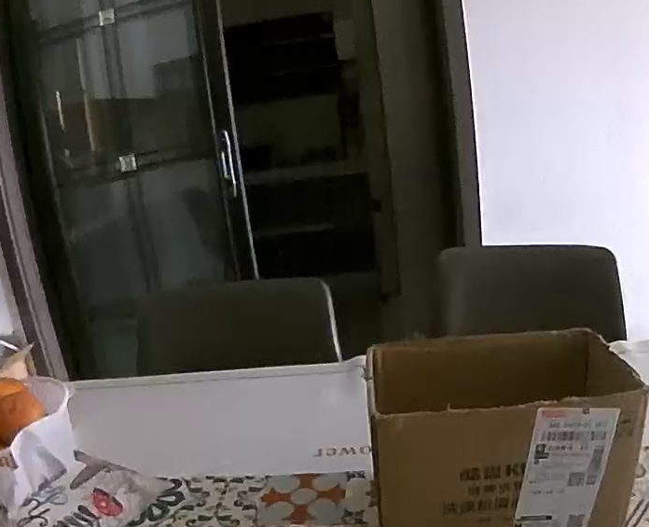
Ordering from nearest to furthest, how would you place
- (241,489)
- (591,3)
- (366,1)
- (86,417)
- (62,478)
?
(62,478)
(241,489)
(86,417)
(591,3)
(366,1)

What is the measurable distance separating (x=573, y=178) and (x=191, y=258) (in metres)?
1.240

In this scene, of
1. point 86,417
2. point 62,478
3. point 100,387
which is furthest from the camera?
point 100,387

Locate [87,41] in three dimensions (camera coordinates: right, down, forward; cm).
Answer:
(-77.6, -77.3, 170.7)

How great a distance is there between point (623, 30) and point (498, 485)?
1.570m

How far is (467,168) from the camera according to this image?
1.617 meters

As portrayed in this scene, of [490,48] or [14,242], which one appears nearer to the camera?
[490,48]

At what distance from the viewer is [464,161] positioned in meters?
1.613

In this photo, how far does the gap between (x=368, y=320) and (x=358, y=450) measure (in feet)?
6.749

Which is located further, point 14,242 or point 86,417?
point 14,242

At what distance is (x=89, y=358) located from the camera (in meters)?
2.024

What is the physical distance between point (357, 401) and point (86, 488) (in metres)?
0.386

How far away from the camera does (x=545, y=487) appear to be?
429 mm

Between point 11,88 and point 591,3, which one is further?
point 11,88

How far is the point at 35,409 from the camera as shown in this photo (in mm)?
643

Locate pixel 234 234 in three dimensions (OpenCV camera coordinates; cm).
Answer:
(-28.8, -9.7, 183.4)

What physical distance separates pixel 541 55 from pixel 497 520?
1.441 m

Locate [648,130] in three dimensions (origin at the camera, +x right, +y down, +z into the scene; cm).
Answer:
(97.9, -45.3, 153.6)

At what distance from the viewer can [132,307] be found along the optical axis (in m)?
1.964

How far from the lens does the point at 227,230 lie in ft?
6.074

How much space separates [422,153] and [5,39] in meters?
1.492

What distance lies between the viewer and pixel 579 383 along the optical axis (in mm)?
548

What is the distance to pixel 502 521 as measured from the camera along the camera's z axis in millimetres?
441
